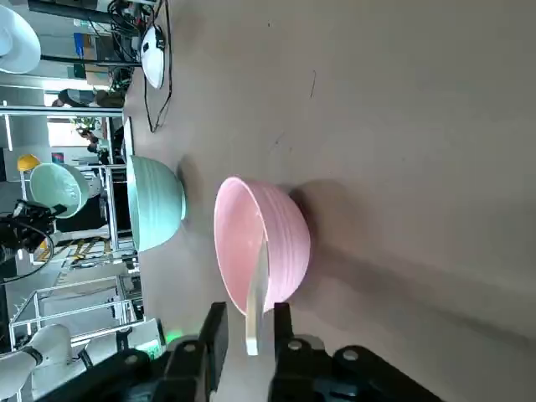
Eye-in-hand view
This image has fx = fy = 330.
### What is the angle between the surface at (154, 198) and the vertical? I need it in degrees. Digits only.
21

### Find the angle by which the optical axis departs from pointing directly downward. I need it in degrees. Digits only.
63

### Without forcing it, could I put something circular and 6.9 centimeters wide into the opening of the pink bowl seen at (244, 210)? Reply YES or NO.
YES.

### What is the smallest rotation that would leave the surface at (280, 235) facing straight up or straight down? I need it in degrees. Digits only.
71

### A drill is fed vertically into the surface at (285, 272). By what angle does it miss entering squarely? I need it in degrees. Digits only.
72

